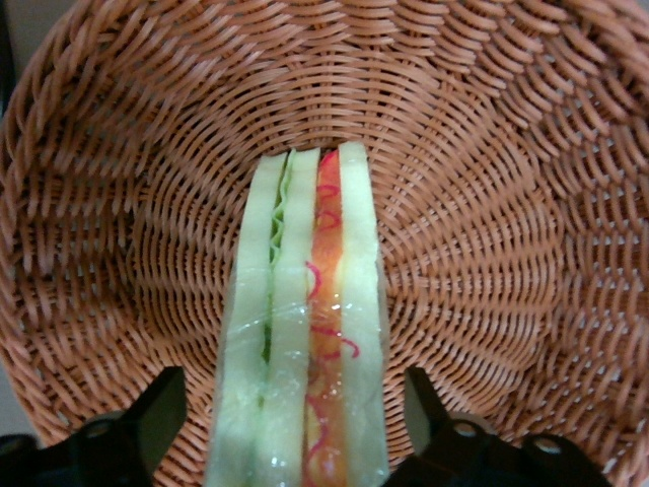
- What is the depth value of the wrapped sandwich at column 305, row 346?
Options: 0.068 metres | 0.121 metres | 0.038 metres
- 0.121 metres
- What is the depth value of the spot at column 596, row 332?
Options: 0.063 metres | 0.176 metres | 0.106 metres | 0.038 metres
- 0.176 metres
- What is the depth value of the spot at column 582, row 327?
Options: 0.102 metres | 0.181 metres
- 0.181 metres
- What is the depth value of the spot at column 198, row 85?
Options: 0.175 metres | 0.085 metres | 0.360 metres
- 0.175 metres
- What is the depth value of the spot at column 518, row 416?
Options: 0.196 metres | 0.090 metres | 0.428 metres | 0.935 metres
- 0.196 metres
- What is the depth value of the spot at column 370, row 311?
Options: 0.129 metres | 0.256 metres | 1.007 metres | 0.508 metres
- 0.129 metres
